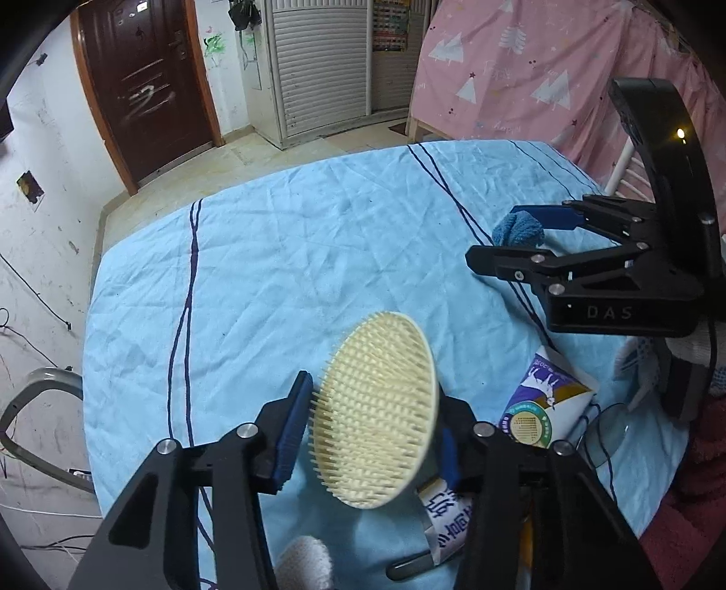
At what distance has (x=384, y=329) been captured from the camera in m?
0.120

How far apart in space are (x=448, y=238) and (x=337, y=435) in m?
0.146

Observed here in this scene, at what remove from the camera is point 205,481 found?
0.062 metres

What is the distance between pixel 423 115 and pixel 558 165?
4.804 ft

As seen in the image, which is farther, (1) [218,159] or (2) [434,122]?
(1) [218,159]

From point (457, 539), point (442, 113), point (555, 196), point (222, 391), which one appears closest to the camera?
point (457, 539)

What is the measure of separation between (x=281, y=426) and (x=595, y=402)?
0.167m

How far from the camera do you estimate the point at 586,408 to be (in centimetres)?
10.9

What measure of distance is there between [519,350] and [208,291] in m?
0.190

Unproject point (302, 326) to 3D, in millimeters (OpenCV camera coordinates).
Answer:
(-33, 9, 146)

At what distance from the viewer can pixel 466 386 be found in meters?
0.130

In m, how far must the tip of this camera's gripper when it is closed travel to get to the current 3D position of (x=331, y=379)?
0.017

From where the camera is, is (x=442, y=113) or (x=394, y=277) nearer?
(x=394, y=277)

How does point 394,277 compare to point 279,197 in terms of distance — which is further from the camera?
point 279,197

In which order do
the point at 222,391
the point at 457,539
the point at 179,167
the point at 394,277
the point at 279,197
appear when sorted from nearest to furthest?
the point at 457,539
the point at 222,391
the point at 394,277
the point at 279,197
the point at 179,167

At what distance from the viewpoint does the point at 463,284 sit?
164mm

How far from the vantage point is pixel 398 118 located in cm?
199.9

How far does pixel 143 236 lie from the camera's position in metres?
0.183

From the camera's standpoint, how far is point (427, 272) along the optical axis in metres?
0.167

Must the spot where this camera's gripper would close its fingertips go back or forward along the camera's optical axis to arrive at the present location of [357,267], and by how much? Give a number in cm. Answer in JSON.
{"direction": "forward", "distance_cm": 3.7}

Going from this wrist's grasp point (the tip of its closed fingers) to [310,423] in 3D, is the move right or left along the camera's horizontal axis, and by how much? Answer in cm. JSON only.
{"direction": "left", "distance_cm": 2.3}

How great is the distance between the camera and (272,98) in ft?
4.350

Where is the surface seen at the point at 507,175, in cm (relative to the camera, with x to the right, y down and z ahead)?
(14.8, -13.8, 23.7)

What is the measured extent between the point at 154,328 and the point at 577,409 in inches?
9.68

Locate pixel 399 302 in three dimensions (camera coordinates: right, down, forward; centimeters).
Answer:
(2.0, -0.4, 15.6)

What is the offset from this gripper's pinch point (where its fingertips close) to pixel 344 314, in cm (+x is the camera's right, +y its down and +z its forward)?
(-1.0, -3.2, 2.0)

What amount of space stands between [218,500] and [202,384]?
0.093 meters
